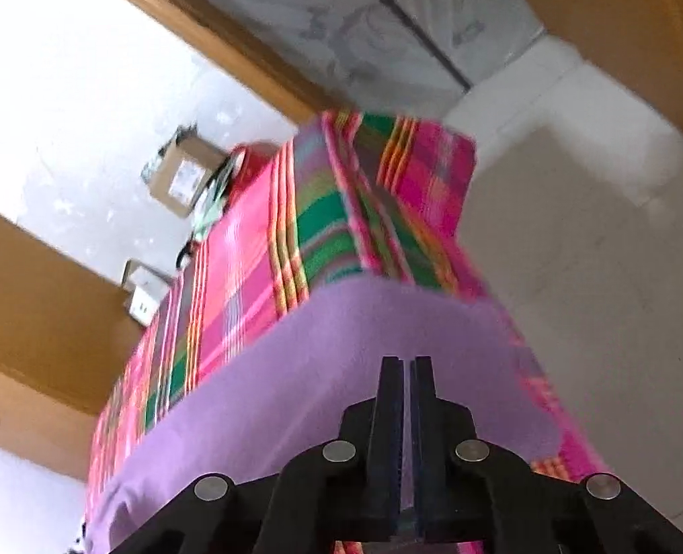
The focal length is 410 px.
In the depth comparison of the spot at pixel (628, 182) and the spot at pixel (233, 76), the closer one is the spot at pixel (628, 182).
In terms of distance to the camera, between the spot at pixel (87, 450) and the spot at pixel (275, 78) the larger belongs to the spot at pixel (87, 450).
Straight-line distance, the spot at pixel (337, 264) to the spot at pixel (628, 182): 0.903 meters.
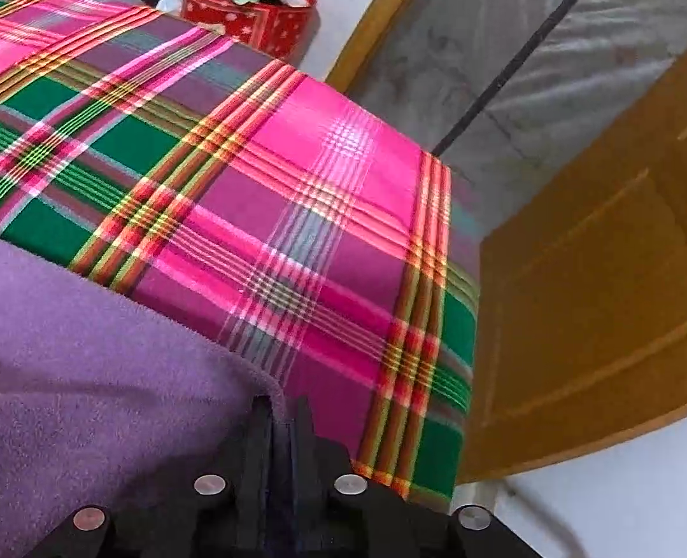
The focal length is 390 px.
In the depth comparison of the spot at pixel (104, 165) and the spot at pixel (313, 544), the closer one is the spot at pixel (313, 544).
In terms of distance to the camera, between the spot at pixel (363, 327) and the spot at pixel (318, 382) the larger belongs to the spot at pixel (363, 327).
Straight-line distance, the spot at pixel (104, 165) to the spot at pixel (318, 382): 0.146 meters.
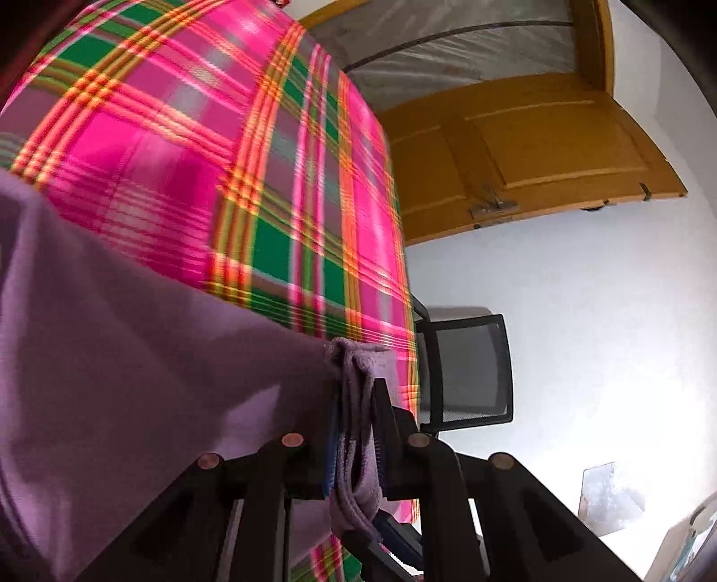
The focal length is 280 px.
In the depth comparison of the spot at pixel (499, 468) and the spot at pixel (373, 327), the closer one is the spot at pixel (499, 468).
In terms of distance to the camera, between the spot at pixel (411, 135) and the spot at pixel (194, 372) the larger belongs to the spot at pixel (411, 135).
Straight-line distance, the spot at pixel (122, 335) to the spot at pixel (384, 426): 0.100 meters.
